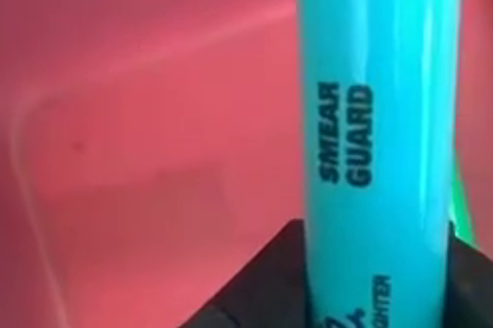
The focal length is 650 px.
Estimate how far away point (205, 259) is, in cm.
17.3
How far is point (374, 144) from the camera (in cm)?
6.7
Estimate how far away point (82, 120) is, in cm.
17.4
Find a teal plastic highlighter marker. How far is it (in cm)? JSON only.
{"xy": [378, 177], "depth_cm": 6.8}
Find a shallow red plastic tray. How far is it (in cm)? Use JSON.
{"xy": [38, 158], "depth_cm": 17.5}
